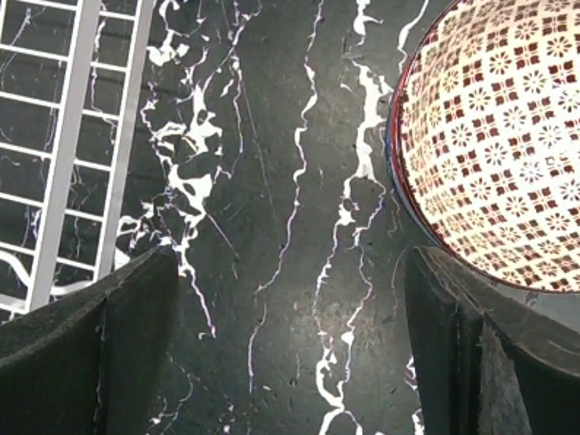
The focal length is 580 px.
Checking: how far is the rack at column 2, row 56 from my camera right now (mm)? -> 361 millimetres
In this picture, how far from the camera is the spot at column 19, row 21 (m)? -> 0.36 metres
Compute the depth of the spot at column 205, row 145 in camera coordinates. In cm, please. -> 34 centimetres
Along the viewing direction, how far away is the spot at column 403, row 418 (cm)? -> 33 centimetres
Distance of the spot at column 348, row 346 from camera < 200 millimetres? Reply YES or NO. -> NO
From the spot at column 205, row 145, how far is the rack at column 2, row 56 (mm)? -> 143 millimetres
